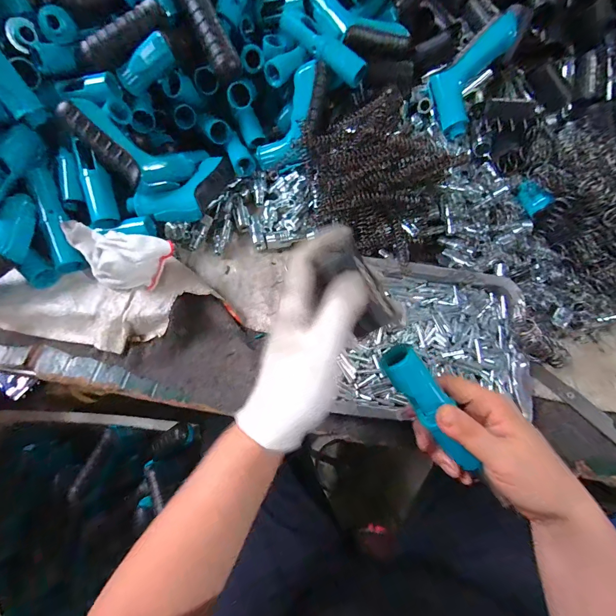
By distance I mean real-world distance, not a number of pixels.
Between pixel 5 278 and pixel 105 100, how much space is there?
0.229 metres

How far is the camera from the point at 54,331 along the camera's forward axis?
0.395m

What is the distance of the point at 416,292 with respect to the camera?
1.338 feet

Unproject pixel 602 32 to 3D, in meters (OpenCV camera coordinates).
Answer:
(0.384, -0.359, 0.452)

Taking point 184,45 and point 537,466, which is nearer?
point 537,466

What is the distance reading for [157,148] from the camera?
466mm

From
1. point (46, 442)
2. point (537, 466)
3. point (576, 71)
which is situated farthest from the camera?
point (46, 442)

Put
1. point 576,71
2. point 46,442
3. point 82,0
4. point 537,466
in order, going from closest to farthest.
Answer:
point 537,466 < point 82,0 < point 576,71 < point 46,442

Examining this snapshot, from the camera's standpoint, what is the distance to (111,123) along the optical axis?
38.8cm

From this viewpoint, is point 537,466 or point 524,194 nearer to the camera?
point 537,466

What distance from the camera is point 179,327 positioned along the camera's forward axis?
39.0 cm

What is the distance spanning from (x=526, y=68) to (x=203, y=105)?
1.467 ft

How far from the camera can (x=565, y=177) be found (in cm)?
39.8

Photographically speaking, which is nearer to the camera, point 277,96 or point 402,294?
point 402,294

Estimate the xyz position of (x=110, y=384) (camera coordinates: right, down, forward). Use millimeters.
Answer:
(-221, 85, 378)

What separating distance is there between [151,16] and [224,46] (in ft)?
0.265

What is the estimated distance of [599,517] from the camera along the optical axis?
25.4cm

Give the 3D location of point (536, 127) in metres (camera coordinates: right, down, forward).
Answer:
(0.292, -0.231, 0.441)

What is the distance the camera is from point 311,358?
0.732 feet

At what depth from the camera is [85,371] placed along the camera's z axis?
0.383 metres

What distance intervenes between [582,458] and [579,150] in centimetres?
34.0

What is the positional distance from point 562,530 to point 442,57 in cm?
56.5

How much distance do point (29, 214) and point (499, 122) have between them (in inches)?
22.60
